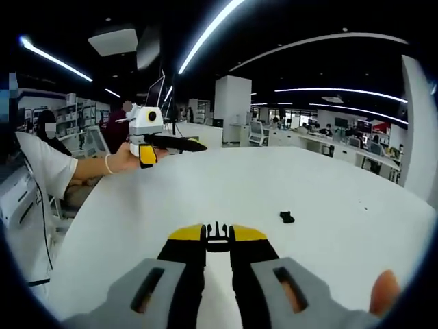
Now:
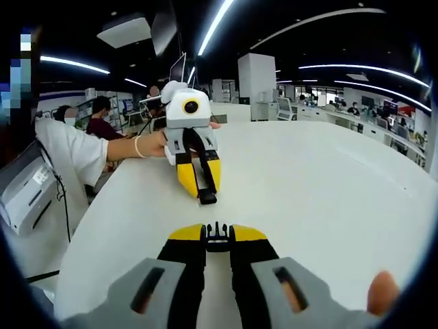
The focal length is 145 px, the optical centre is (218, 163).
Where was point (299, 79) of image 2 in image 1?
[274, 101]
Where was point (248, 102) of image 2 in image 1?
[221, 124]
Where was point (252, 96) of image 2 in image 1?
[226, 118]
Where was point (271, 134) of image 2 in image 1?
[235, 161]
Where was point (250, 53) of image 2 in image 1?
[229, 76]
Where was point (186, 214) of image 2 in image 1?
[155, 231]
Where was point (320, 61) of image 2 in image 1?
[296, 85]
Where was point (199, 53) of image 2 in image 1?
[179, 72]
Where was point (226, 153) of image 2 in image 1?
[191, 180]
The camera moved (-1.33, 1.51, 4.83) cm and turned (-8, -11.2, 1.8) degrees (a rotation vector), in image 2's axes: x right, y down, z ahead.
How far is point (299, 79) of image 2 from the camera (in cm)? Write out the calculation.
Same point in image 1: (274, 101)
Lens distortion: too large to triangulate
Depth ≈ 431.8 cm
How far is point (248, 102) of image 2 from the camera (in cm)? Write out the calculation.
Same point in image 1: (221, 124)
Lens distortion: too large to triangulate
Depth ≈ 454.2 cm
